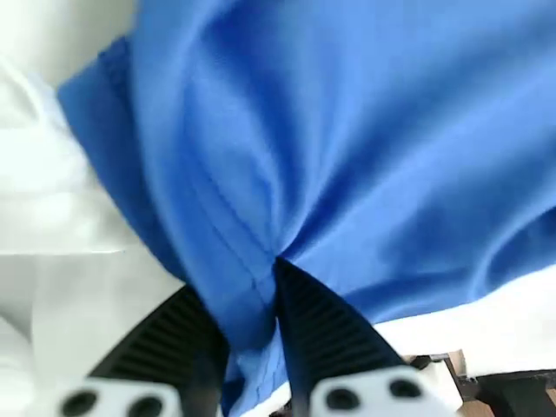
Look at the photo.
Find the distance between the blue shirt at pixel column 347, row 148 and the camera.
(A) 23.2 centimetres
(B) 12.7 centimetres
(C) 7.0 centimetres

(B) 12.7 centimetres

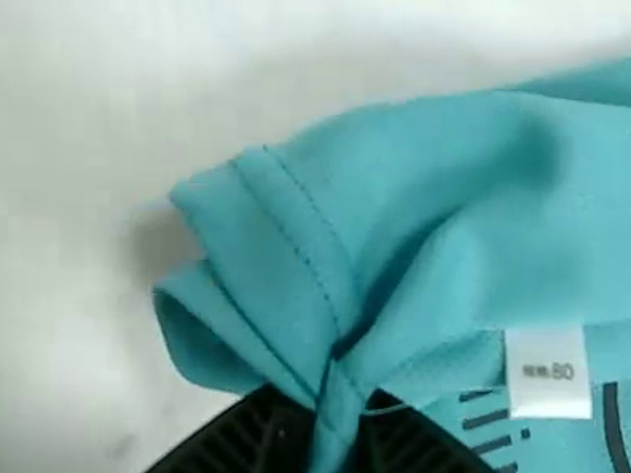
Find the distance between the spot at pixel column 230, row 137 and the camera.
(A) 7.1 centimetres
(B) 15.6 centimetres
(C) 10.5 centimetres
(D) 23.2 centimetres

(B) 15.6 centimetres

